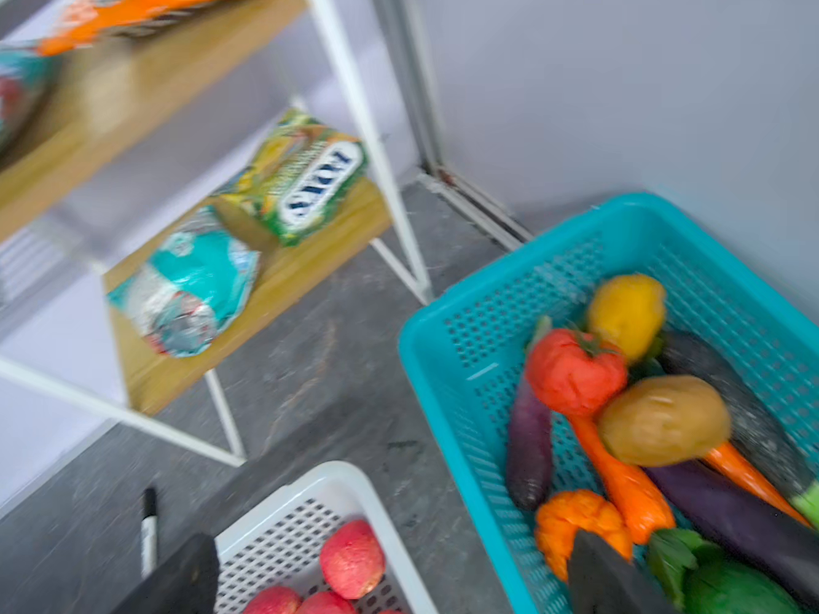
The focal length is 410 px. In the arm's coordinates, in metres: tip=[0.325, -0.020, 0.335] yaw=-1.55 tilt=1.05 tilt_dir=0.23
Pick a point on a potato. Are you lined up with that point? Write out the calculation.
Potato: at (662, 428)
Where the gripper would land if lowered vertically: (497, 578)
Gap right in the picture ≈ 0.126 m
Gap up in the picture ≈ 0.085 m
Picture right, in the arm's axes = (cos(yaw), sin(yaw)) = (cos(-1.55), sin(-1.55)) = (0.021, -1.000)
Picture up, in the arm's axes = (-sin(yaw), cos(yaw)) = (1.000, 0.021)
Move = gap right × picture right + gap up × picture up = 0.126 × (0.021, -1.000) + 0.085 × (1.000, 0.021) = (0.088, -0.124) m
New position = tip + move = (0.325, -0.020) + (0.088, -0.124) = (0.413, -0.144) m
Distance to move = √(0.088² + (-0.124)²) = 0.152 m
Lined up (within 0.02 m)? 0.152 ≥ 0.02, so no
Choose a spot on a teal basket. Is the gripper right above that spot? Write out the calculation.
Teal basket: at (626, 221)
Where the gripper would land if lowered vertically: (497, 578)
Gap right in the picture ≈ 0.149 m
Gap up in the picture ≈ 0.260 m
Picture right, in the arm's axes = (cos(yaw), sin(yaw)) = (cos(-1.55), sin(-1.55)) = (0.021, -1.000)
Picture up, in the arm's axes = (-sin(yaw), cos(yaw)) = (1.000, 0.021)
Move = gap right × picture right + gap up × picture up = 0.149 × (0.021, -1.000) + 0.260 × (1.000, 0.021) = (0.263, -0.144) m
New position = tip + move = (0.325, -0.020) + (0.263, -0.144) = (0.588, -0.164) m
Distance to move = √(0.263² + (-0.144)²) = 0.300 m
Lined up (within 0.02 m)? 0.300 ≥ 0.02, so no
